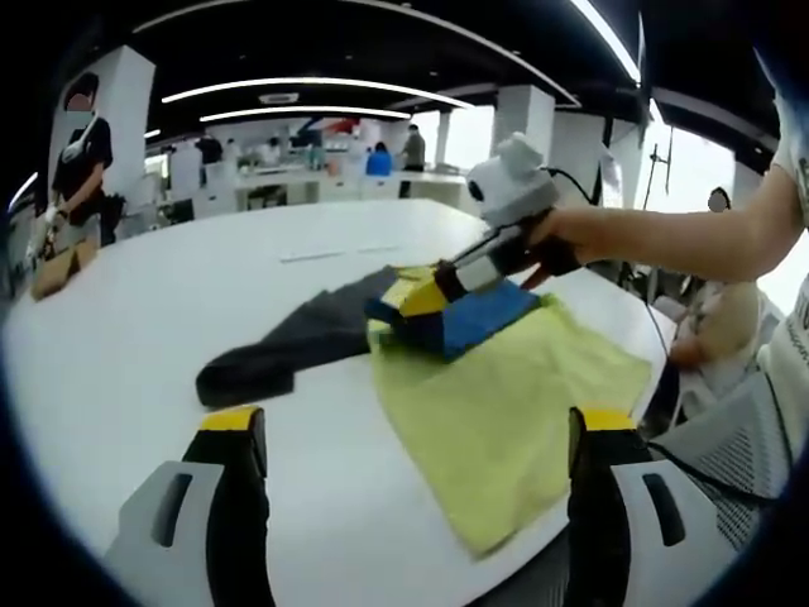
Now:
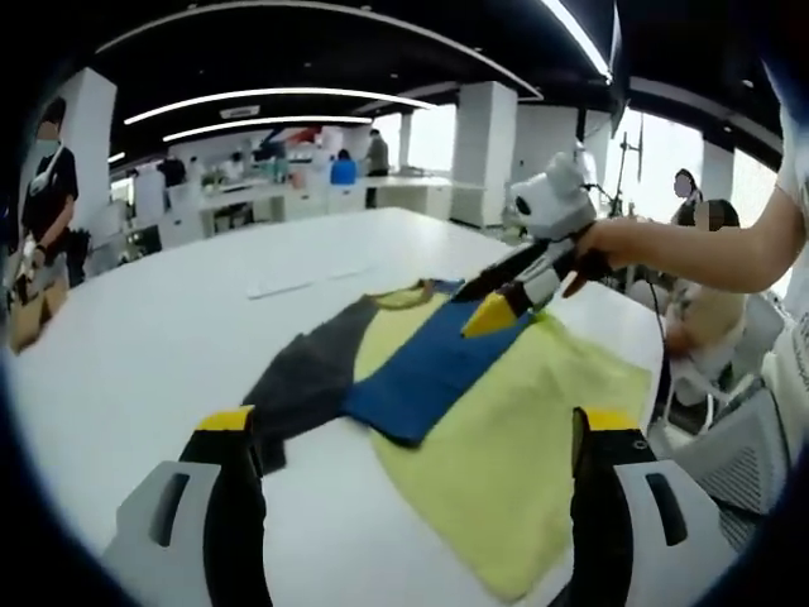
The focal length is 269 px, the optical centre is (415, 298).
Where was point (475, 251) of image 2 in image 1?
hidden
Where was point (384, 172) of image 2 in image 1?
[420, 168]
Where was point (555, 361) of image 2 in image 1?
[556, 340]
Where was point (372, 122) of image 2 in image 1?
[410, 117]
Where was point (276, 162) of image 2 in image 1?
[312, 149]
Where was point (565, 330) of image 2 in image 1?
[569, 317]
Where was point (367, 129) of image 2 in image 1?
[405, 124]
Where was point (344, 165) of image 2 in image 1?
[380, 157]
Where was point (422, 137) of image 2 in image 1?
[459, 136]
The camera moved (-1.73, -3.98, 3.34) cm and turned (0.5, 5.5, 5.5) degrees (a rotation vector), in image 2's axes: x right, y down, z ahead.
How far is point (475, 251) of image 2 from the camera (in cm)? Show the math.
Same point in image 1: hidden, so can't triangulate
Depth by eye ≈ 72.3 cm
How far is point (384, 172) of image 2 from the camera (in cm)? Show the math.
Same point in image 1: (420, 168)
Lens distortion: too large to triangulate
Depth by eye ≈ 431.3 cm
